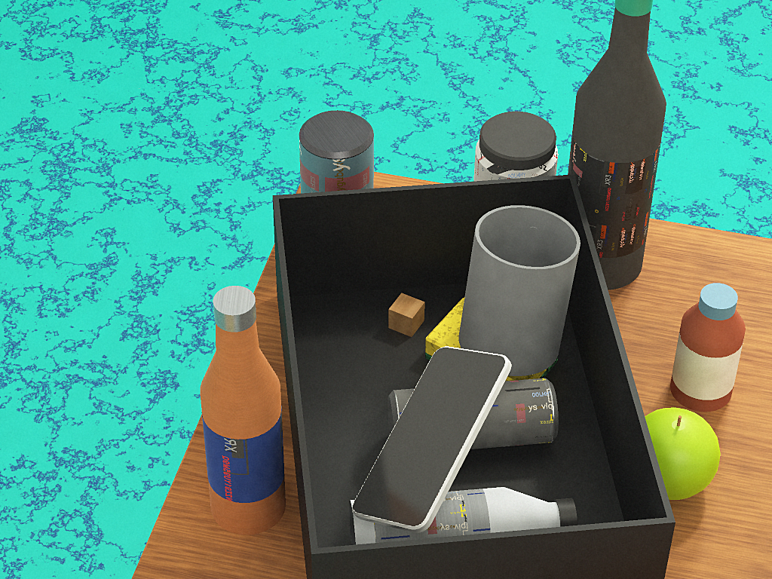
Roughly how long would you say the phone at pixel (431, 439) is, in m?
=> 0.16 m.
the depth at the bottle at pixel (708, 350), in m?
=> 1.47 m.
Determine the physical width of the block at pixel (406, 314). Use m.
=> 0.03 m.
